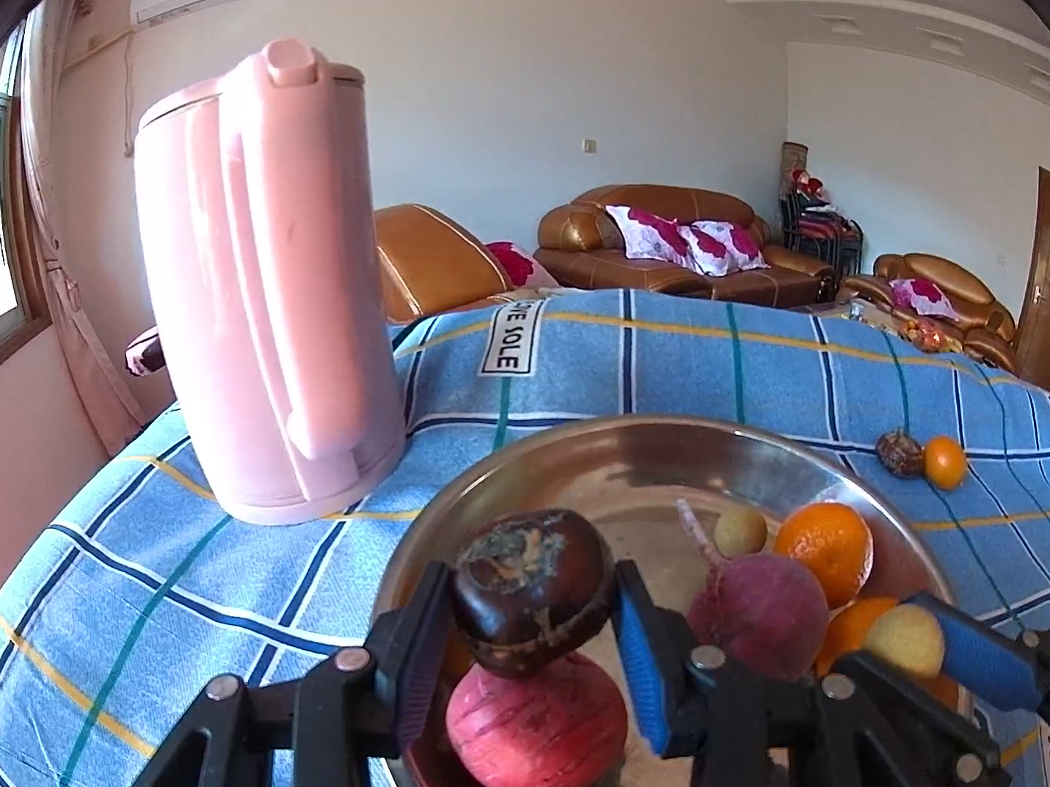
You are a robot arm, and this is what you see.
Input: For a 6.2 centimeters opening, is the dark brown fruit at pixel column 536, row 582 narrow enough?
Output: Yes.
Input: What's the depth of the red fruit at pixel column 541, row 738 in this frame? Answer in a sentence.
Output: Along the camera's viewing axis, the red fruit at pixel column 541, row 738 is 9 centimeters out.
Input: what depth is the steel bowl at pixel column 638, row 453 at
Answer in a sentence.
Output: Along the camera's viewing axis, the steel bowl at pixel column 638, row 453 is 23 centimeters out.
